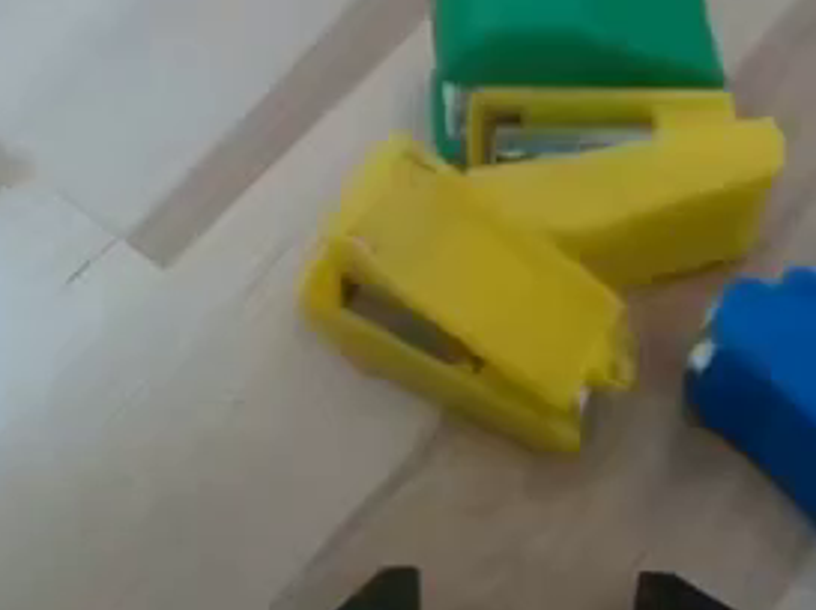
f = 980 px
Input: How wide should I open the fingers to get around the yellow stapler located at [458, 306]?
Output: 2.5 cm
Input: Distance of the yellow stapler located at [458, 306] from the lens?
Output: 10.9 cm
